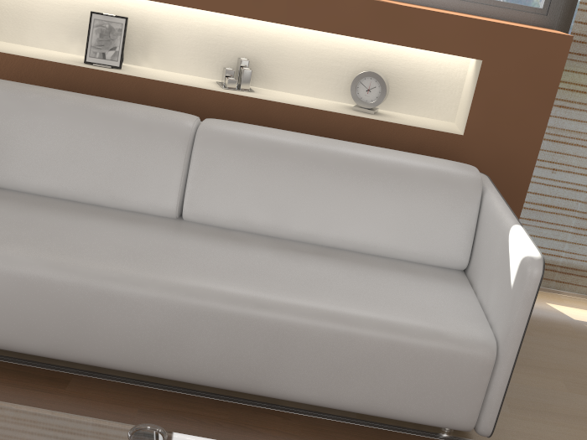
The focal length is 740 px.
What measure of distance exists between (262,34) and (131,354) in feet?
5.49

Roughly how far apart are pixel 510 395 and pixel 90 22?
2271 millimetres

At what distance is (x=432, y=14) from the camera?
2991 millimetres

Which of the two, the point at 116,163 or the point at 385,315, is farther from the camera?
the point at 116,163

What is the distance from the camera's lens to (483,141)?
315 centimetres

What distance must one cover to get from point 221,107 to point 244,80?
0.57 feet

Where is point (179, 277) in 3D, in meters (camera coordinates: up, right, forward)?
(-0.17, -0.34, 2.19)

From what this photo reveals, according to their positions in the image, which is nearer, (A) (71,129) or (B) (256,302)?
(B) (256,302)

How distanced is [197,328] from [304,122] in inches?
50.4

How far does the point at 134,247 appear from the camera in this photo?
235 cm

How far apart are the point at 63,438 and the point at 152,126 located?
1.36m

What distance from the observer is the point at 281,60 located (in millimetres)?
3331

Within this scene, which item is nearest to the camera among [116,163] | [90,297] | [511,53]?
[90,297]

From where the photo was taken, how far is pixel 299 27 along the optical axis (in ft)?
9.96

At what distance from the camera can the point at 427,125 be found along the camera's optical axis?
3.21m

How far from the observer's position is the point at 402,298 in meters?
2.33

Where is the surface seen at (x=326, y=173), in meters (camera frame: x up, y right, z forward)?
(0.17, 0.12, 2.64)

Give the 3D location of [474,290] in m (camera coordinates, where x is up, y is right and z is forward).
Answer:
(-0.24, 0.62, 2.55)

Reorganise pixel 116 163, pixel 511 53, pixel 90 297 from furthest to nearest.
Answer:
1. pixel 511 53
2. pixel 116 163
3. pixel 90 297

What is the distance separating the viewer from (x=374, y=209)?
264 centimetres

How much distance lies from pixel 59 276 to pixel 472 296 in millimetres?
1316

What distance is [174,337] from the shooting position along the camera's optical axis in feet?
7.15

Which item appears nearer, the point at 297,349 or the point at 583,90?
the point at 297,349
